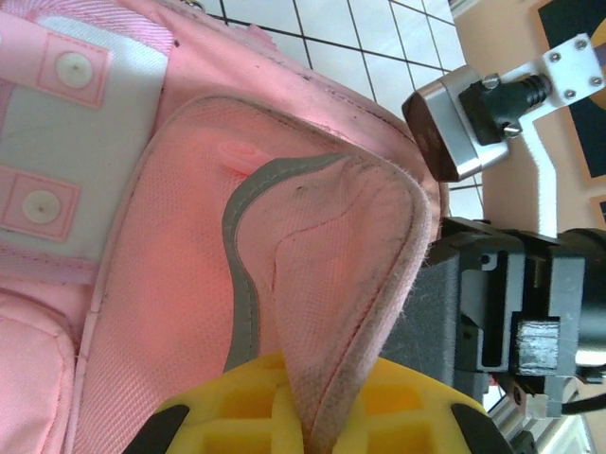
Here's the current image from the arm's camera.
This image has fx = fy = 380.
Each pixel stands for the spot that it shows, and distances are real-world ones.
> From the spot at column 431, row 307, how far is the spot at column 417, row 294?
about 0.6 centimeters
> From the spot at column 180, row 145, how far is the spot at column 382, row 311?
about 17.9 centimeters
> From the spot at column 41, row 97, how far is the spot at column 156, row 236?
about 10.1 centimeters
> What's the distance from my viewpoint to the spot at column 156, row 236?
about 20.5 centimeters
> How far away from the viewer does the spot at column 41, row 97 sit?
about 20.6 centimeters
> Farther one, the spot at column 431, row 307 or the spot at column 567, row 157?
the spot at column 567, row 157
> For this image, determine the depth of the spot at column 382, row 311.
about 6.7 centimeters
